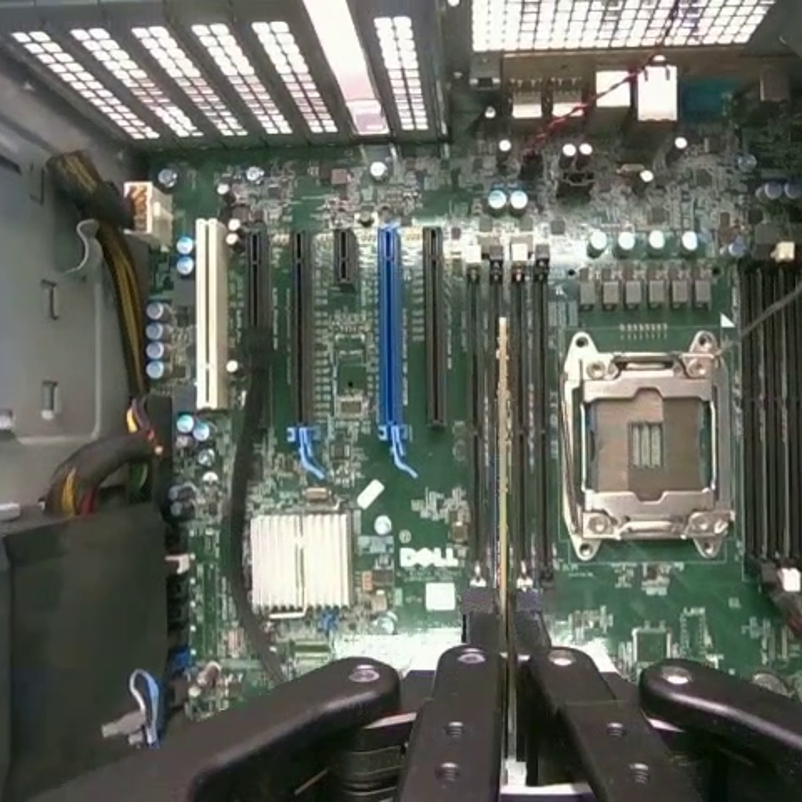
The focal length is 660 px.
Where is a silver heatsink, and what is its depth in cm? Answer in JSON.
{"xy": [303, 560], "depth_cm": 30.2}
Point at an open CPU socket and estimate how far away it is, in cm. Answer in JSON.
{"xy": [645, 441], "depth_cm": 30.2}
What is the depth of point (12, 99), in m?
0.234
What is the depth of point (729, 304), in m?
0.304
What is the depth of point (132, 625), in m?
0.257
